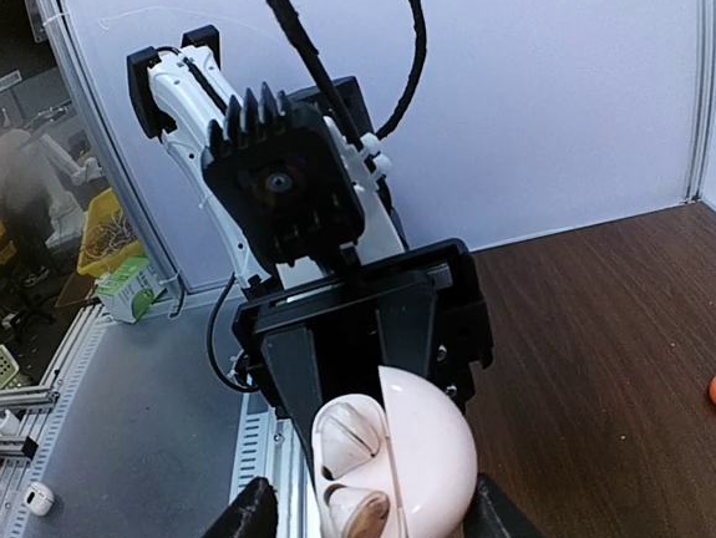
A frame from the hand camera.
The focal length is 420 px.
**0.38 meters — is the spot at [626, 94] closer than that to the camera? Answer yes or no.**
no

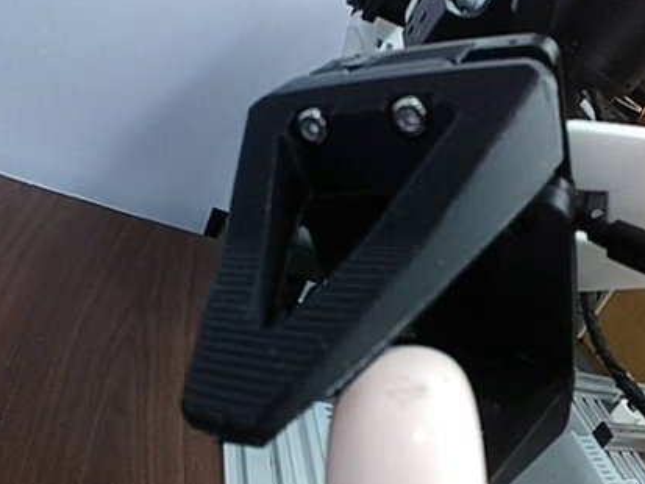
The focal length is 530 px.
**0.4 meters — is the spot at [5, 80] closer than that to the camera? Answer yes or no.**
no

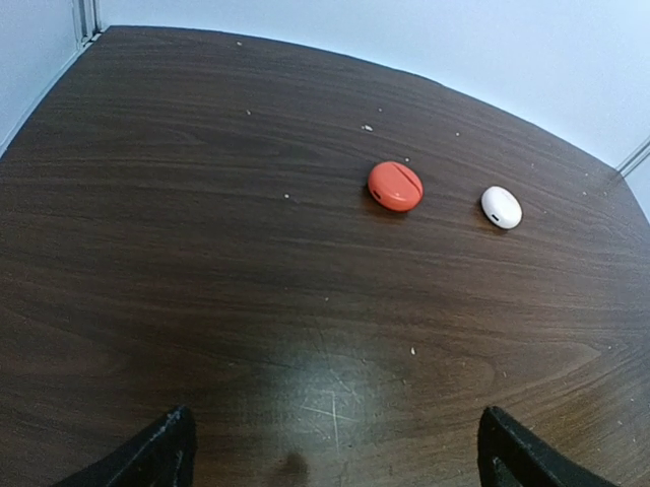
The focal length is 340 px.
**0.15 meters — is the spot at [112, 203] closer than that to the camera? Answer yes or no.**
no

